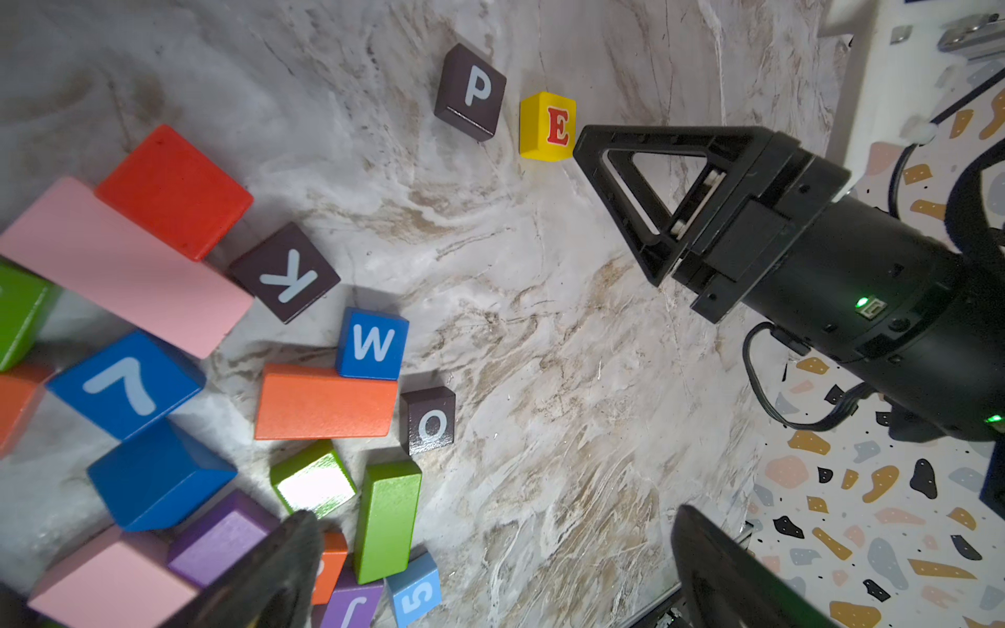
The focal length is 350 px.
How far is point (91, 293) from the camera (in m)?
0.116
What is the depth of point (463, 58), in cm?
17.0
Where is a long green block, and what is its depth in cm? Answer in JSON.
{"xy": [389, 502], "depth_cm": 19.5}
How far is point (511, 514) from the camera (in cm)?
27.5
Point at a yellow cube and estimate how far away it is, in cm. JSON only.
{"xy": [546, 110], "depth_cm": 19.8}
